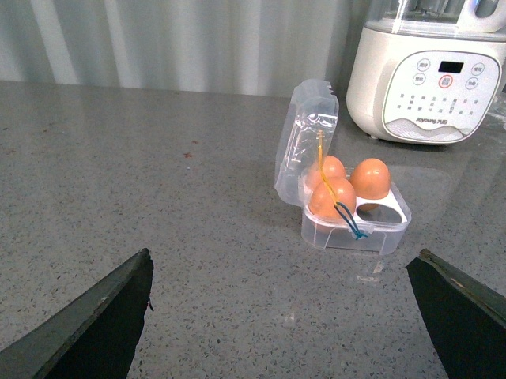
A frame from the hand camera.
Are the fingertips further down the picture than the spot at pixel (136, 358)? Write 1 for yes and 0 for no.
0.
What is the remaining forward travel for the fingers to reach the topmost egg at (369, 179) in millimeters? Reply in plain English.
Approx. 197 millimetres.
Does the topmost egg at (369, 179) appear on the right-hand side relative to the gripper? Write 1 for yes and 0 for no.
1
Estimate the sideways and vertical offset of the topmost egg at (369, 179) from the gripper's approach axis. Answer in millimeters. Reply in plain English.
You'd move 106 millimetres right and 72 millimetres down.
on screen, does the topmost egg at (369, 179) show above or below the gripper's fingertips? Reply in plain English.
The topmost egg at (369, 179) appears above the gripper's fingertips in the image.
